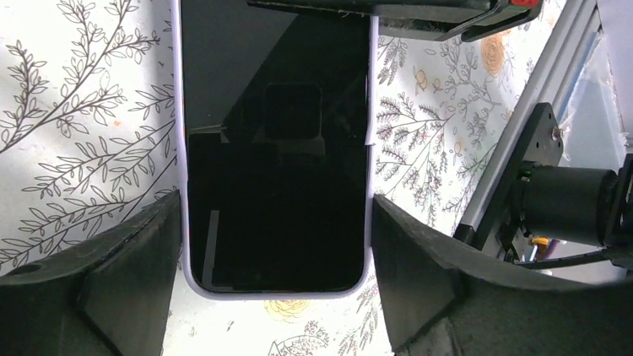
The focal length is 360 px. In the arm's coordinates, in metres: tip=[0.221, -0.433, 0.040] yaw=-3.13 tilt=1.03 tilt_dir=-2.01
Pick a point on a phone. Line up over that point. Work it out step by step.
Phone: at (273, 94)
Going straight down, the gripper lands at: (278, 203)
Offset right in the image ~ -0.012 m
Offset up in the image ~ 0.041 m
Image right, in the arm's axes = (cos(yaw), sin(yaw)) = (cos(-3.13), sin(-3.13)) = (-1.000, -0.012)
Image up, in the arm's axes = (-sin(yaw), cos(yaw)) = (0.012, -1.000)
Move = offset right * image right + offset up * image up = -0.012 * (-1.000, -0.012) + 0.041 * (0.012, -1.000) = (0.012, -0.041) m
Goal = tip + move = (0.221, -0.433) + (0.012, -0.041) = (0.233, -0.474) m
Length of the move = sqrt(0.012**2 + (-0.041)**2) = 0.043 m
Lined up before moving (within 0.02 m)? 0.043 >= 0.02, so no
